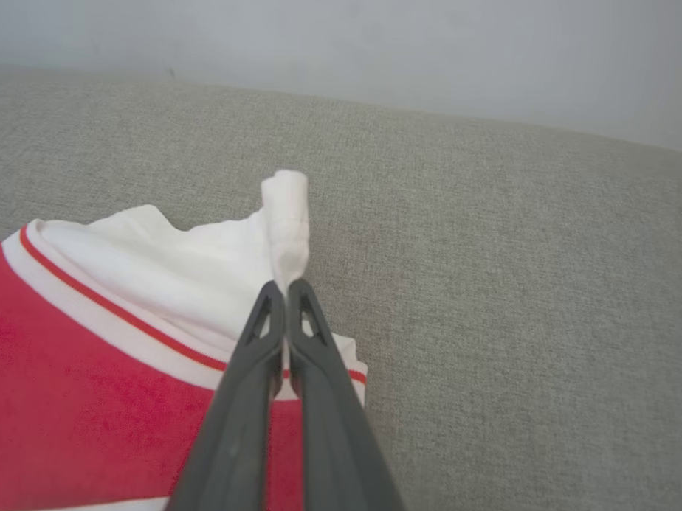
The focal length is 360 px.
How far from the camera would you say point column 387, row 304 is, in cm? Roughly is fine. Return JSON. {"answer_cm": 16}
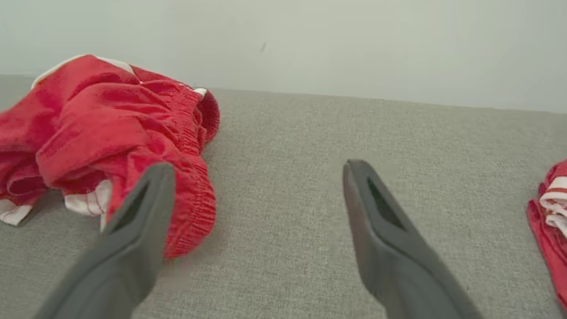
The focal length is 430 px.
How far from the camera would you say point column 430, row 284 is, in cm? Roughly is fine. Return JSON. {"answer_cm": 7}
